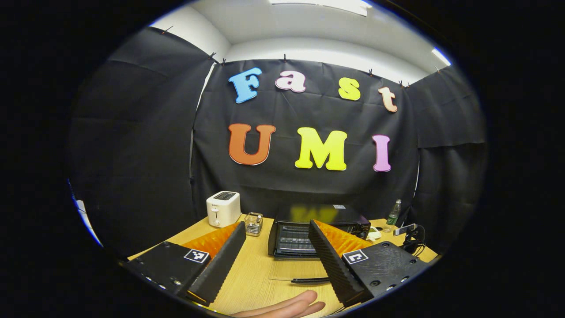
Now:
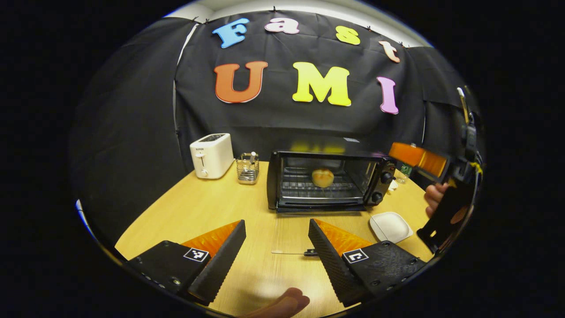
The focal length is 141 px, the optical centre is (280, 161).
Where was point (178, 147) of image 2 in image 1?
[191, 193]
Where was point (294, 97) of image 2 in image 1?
[296, 164]
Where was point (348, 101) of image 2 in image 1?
[343, 166]
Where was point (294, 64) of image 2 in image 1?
[298, 130]
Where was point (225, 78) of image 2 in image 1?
[238, 138]
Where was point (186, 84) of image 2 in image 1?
[203, 136]
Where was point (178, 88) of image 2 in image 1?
[195, 138]
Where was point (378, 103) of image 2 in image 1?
[372, 163]
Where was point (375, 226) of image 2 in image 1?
hidden
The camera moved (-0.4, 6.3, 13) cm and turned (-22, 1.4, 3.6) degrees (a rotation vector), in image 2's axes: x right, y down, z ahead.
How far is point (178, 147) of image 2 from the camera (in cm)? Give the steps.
In image 1: (191, 193)
Lens distortion: too large to triangulate
Estimated depth ~ 71.8 cm
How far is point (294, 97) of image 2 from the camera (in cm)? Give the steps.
In image 1: (296, 164)
Lens distortion: too large to triangulate
Estimated depth ~ 64.2 cm
